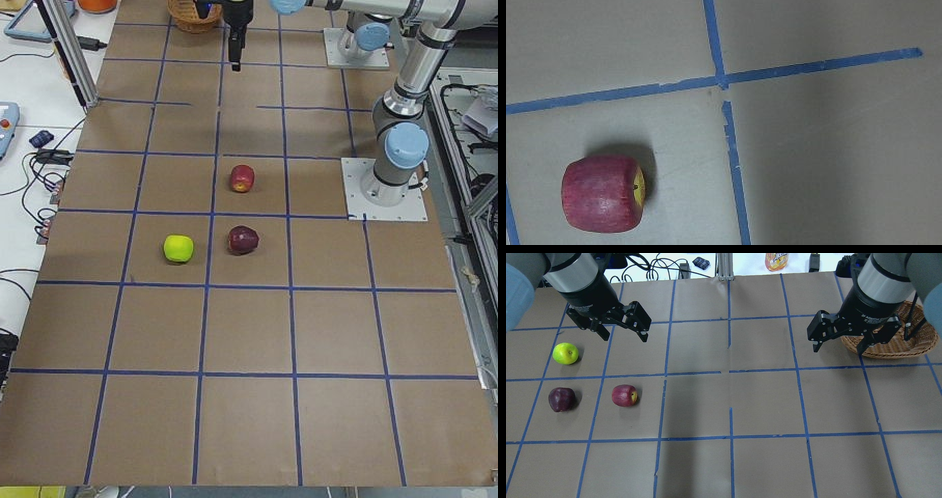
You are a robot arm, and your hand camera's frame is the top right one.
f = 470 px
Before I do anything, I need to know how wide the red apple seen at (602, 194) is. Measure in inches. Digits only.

3.0

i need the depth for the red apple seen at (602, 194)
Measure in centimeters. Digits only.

42.3

